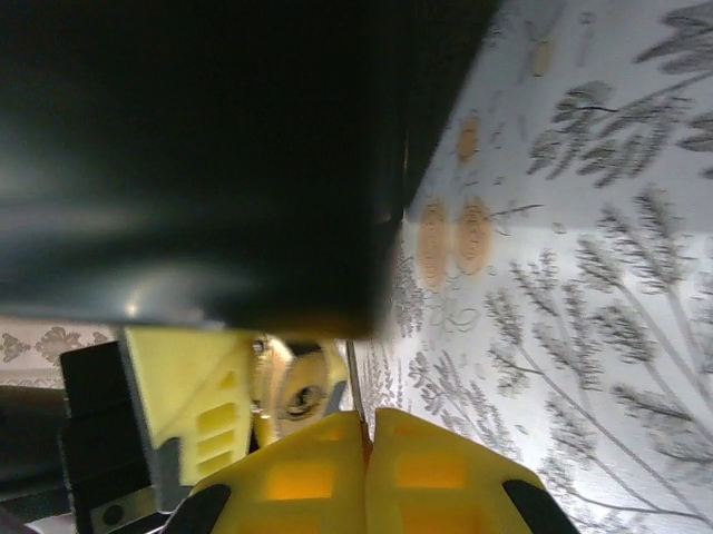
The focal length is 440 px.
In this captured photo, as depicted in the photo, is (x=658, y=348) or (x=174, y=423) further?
(x=174, y=423)

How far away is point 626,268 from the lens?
0.296 feet

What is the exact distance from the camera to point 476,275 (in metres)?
0.159

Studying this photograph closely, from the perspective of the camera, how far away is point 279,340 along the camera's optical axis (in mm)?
98

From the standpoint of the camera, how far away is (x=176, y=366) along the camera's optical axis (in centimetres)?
10.6

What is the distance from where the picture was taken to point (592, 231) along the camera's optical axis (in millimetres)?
100

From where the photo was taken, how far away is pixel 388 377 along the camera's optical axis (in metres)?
0.282

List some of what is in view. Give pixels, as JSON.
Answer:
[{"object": "key", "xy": [351, 384]}]

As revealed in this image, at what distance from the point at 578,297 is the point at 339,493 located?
75 millimetres

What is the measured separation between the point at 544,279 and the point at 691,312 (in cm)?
4.4

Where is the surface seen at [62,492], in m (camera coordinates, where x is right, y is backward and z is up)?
(-0.134, -0.193, -0.102)

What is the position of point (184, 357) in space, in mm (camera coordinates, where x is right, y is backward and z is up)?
(-43, -106, -22)

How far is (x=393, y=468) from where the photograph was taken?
68 mm

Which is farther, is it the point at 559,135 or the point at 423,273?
the point at 423,273

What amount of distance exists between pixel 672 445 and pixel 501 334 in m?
0.063

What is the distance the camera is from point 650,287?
0.085 metres

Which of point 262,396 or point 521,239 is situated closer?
point 262,396

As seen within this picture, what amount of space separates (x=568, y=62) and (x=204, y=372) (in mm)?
119
